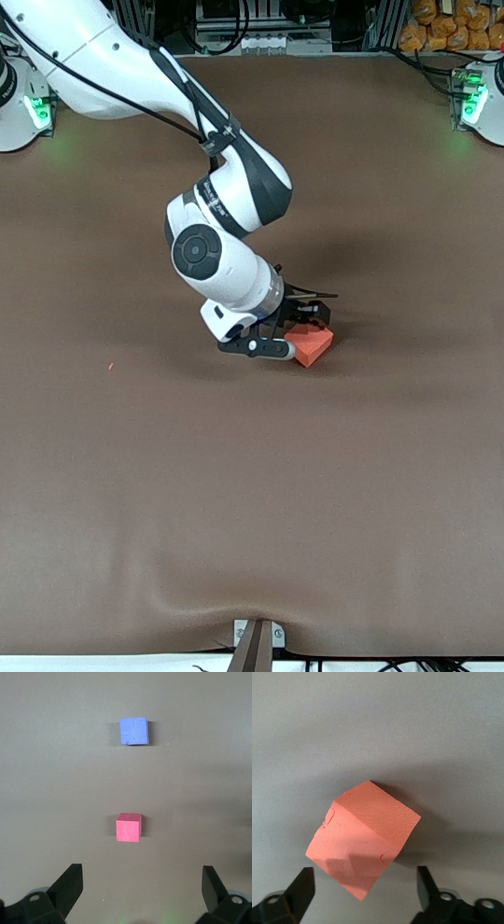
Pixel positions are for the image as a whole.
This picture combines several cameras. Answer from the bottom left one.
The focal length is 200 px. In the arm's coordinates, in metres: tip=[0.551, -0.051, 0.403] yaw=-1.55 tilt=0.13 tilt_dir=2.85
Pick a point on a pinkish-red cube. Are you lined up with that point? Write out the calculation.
Pinkish-red cube: pixel (129, 828)
Spot straight below the gripper: (157, 791)
Error right in the image ≈ -0.074 m
Error up in the image ≈ -0.085 m
Image right, in the arm's axes = (cos(yaw), sin(yaw)) = (cos(-1.55), sin(-1.55)) = (0.021, -1.000)
Image up, in the arm's axes = (-sin(yaw), cos(yaw)) = (1.000, 0.021)
Move = error right × image right + error up × image up = -0.074 × (0.021, -1.000) + (-0.085) × (1.000, 0.021) = (-0.087, 0.072) m
New position = tip + move = (0.551, -0.051) + (-0.087, 0.072) = (0.464, 0.021) m
Length of the move = √((-0.087)² + 0.072²) = 0.113 m
Lined up (within 0.02 m)? 0.113 ≥ 0.02, so no
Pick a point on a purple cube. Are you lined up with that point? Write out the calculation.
Purple cube: pixel (133, 730)
Spot straight below the gripper: (157, 791)
Error right in the image ≈ -0.051 m
Error up in the image ≈ 0.156 m
Image right, in the arm's axes = (cos(yaw), sin(yaw)) = (cos(-1.55), sin(-1.55)) = (0.021, -1.000)
Image up, in the arm's axes = (-sin(yaw), cos(yaw)) = (1.000, 0.021)
Move = error right × image right + error up × image up = -0.051 × (0.021, -1.000) + 0.156 × (1.000, 0.021) = (0.155, 0.054) m
New position = tip + move = (0.551, -0.051) + (0.155, 0.054) = (0.706, 0.003) m
Length of the move = √(0.155² + 0.054²) = 0.164 m
Lined up (within 0.02 m)? 0.164 ≥ 0.02, so no
